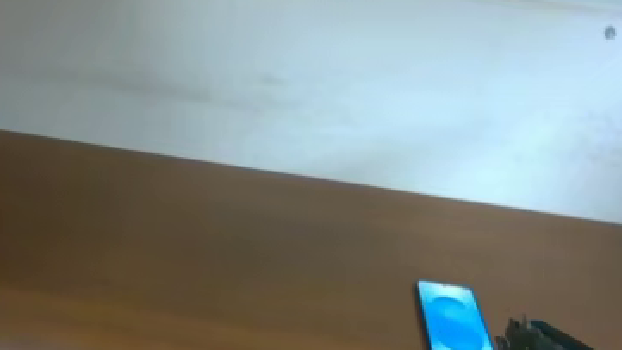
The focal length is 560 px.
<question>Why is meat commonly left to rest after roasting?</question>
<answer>Resting allows the juices to redistribute, so that less liquid is lost when the meat is carved.</answer>
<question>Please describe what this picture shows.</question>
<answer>The picture shows a brown surface against a pale, bare background, with a small rectangular object bearing a circle and part of a dark object near the lower right.</answer>
<question>From the camera, how far is the point at (595,309)? I need it in cm.</question>
<answer>The camera is 81.3 centimeters from the point at (595,309).</answer>
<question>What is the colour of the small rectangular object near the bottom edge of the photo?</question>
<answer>The small rectangular object is blue.</answer>
<question>Can you tell me whether the point at (500,256) or the point at (147,278) is closer to the camera?</question>
<answer>The point at (147,278) is closer to the camera.</answer>
<question>How far does the camera sit from the wall at (391,80)? I need it in cm.</question>
<answer>About 96.2 centimeters.</answer>
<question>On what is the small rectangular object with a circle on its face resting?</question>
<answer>It is resting on the flat brown surface.</answer>
<question>What's the distance to the point at (466,18) from the camera position? I need it in cm.</question>
<answer>I'd estimate 91.8 centimeters.</answer>
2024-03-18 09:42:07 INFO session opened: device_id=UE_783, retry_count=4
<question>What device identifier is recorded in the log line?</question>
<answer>UE_783</answer>
